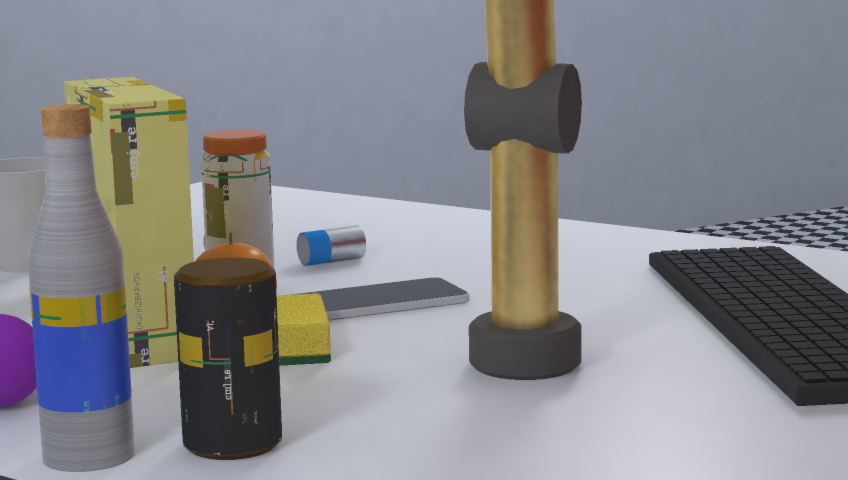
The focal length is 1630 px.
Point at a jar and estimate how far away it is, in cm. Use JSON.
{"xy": [237, 189], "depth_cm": 142.6}
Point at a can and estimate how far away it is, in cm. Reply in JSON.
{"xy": [228, 357], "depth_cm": 104.2}
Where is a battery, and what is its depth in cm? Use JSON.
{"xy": [331, 245], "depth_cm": 158.8}
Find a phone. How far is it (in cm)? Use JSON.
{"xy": [390, 297], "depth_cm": 143.4}
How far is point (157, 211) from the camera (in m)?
1.251
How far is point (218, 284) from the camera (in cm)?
103.2
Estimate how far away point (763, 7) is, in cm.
486.9
